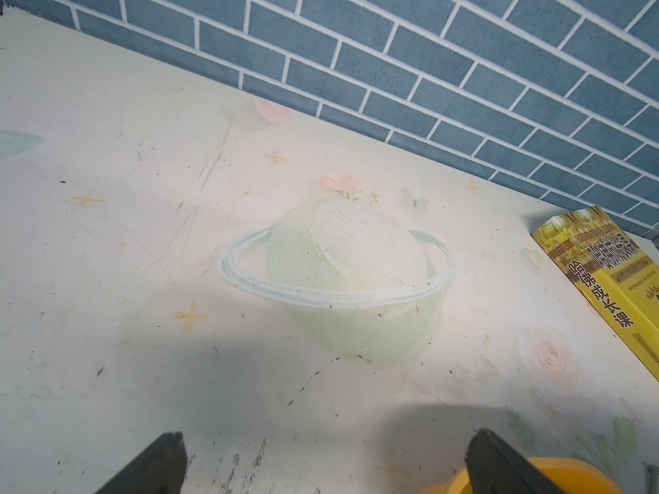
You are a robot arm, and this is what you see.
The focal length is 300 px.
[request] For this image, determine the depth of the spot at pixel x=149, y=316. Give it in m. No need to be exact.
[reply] 0.22
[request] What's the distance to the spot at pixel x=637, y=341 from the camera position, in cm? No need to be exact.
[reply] 39
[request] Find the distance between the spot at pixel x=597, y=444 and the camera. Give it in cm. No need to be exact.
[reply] 29
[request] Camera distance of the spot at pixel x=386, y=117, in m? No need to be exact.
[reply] 0.50
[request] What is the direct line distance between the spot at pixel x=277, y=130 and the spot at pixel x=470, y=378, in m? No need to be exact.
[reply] 0.35
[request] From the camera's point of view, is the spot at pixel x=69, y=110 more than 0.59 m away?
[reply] No
